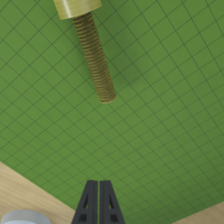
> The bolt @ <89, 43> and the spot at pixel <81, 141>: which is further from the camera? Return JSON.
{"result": "spot at pixel <81, 141>"}
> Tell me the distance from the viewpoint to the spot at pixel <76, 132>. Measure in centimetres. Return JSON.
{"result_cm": 27.8}
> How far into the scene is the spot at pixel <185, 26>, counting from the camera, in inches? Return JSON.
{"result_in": 8.4}
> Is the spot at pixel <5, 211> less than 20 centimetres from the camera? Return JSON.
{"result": false}
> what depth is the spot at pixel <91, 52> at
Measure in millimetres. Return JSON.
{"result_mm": 196}
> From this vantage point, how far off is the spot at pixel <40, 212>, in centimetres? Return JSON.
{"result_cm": 37.1}
